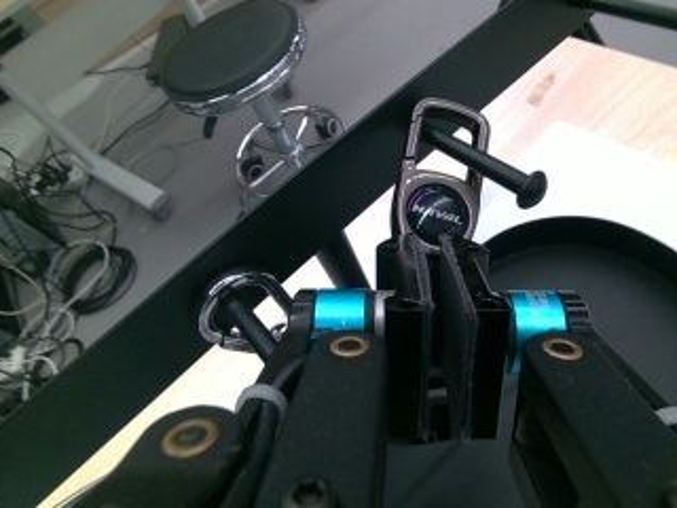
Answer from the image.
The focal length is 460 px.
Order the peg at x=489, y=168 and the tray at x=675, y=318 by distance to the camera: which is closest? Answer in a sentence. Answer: Of the peg at x=489, y=168 and the tray at x=675, y=318, the one in front from the camera's view is the peg.
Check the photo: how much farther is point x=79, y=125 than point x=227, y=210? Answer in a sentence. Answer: From the camera, point x=79, y=125 is more distant than point x=227, y=210 by 0.54 meters.
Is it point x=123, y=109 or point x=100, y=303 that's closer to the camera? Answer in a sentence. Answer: Of point x=123, y=109 and point x=100, y=303, the one in front from the camera's view is point x=100, y=303.
